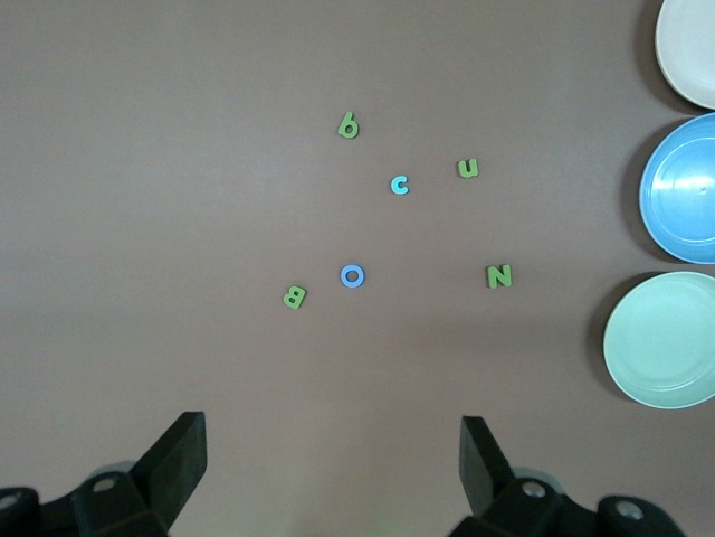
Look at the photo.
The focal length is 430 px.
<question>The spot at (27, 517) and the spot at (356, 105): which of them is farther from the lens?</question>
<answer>The spot at (356, 105).</answer>
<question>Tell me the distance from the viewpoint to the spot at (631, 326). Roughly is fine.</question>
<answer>0.62 meters.</answer>
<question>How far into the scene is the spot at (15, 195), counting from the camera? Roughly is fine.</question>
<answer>0.62 meters.</answer>
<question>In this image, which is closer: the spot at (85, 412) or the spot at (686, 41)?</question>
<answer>The spot at (686, 41).</answer>
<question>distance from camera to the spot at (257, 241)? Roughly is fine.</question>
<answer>0.62 meters.</answer>
